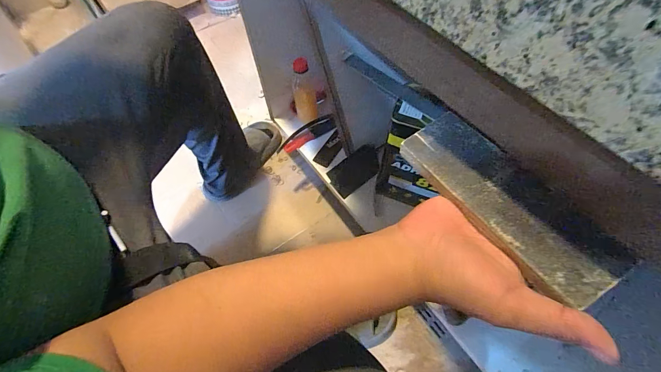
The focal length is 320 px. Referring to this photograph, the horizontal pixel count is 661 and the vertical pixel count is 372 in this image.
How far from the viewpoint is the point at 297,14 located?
0.53 meters

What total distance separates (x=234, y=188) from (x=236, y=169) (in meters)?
0.05

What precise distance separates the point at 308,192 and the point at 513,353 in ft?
1.85

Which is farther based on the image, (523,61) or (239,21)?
(239,21)

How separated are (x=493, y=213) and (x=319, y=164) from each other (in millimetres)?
508

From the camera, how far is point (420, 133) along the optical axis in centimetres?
28.7

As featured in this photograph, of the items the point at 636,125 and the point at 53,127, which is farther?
the point at 53,127

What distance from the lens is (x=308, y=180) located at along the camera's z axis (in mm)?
879

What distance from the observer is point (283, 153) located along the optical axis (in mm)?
915

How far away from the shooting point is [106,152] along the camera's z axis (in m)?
0.36

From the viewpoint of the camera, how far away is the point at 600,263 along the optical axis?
0.21 m

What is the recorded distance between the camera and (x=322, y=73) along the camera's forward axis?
0.64 meters

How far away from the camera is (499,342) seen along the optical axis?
1.831 feet

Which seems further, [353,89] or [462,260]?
[353,89]

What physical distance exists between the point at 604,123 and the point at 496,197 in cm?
10.1

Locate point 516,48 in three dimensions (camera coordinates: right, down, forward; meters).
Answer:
(0.098, -0.072, 0.167)

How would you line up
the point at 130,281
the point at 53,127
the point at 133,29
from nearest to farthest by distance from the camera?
the point at 130,281, the point at 53,127, the point at 133,29

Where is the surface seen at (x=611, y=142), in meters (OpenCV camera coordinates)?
(0.136, -0.021, 0.153)

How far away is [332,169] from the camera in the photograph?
69.8cm

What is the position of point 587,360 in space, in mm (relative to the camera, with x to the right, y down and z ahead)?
(409, 277, 502)

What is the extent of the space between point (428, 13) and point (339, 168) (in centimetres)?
50.1

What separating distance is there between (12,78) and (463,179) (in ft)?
1.73

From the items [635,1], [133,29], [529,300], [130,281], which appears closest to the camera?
[635,1]
